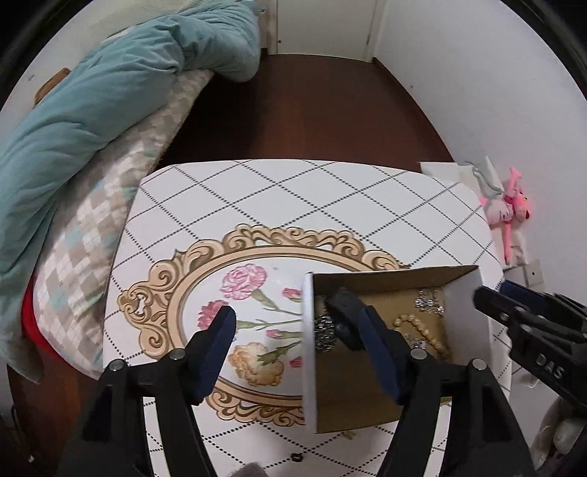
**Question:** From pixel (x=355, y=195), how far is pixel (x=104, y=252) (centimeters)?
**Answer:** 36.3 centimeters.

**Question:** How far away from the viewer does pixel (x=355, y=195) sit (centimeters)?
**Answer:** 28.0 centimeters.

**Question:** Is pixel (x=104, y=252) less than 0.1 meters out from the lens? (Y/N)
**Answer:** N.

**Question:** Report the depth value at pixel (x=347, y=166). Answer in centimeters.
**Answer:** 29.9 centimeters.

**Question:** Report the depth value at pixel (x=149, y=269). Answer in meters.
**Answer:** 0.228 meters.

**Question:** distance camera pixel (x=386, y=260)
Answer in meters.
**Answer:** 0.247 meters.

